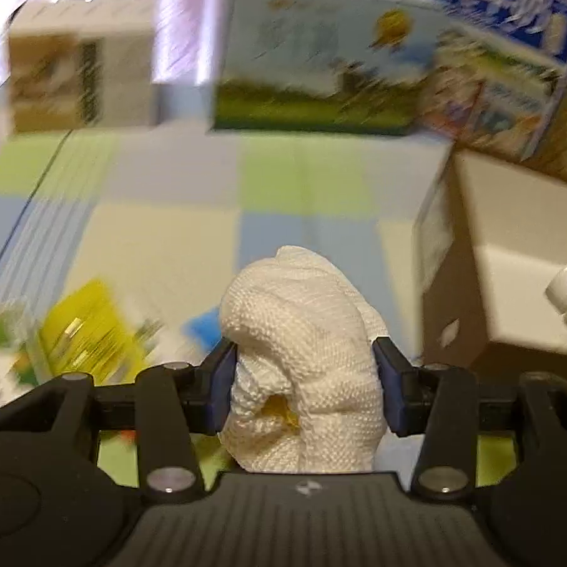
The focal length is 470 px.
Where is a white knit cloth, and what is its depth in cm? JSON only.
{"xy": [301, 327], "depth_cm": 12.9}
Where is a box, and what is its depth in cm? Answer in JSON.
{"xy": [322, 51], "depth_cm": 52.8}
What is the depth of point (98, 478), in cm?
5.6
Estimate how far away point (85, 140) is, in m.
0.50
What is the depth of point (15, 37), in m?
0.40
